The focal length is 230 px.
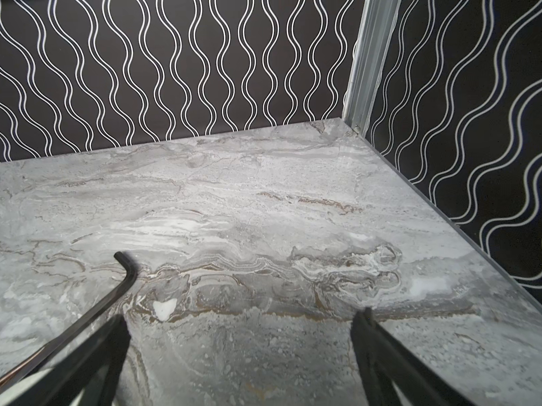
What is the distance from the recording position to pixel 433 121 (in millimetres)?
334

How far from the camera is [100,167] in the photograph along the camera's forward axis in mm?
345

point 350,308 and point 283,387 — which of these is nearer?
point 283,387

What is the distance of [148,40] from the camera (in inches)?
13.64

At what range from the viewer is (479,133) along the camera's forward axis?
0.925 feet

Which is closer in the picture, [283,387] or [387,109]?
[283,387]

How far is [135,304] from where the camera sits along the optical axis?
191 mm

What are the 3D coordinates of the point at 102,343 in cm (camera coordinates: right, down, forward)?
(-5.8, 4.5, 7.1)

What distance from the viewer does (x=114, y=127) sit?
40.9 cm

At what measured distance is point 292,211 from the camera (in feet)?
0.915

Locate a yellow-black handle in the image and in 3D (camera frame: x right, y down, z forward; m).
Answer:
[126, 267], at (-0.147, 0.061, 0.212)

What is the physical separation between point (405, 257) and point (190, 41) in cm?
41.9

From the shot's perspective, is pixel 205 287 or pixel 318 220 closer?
pixel 205 287

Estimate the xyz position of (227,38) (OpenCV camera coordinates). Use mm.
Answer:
(-75, -260, 370)

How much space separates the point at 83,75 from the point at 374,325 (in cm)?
51.4

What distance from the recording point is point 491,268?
232 millimetres

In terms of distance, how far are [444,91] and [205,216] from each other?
1.092 feet

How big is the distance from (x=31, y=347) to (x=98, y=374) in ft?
0.570
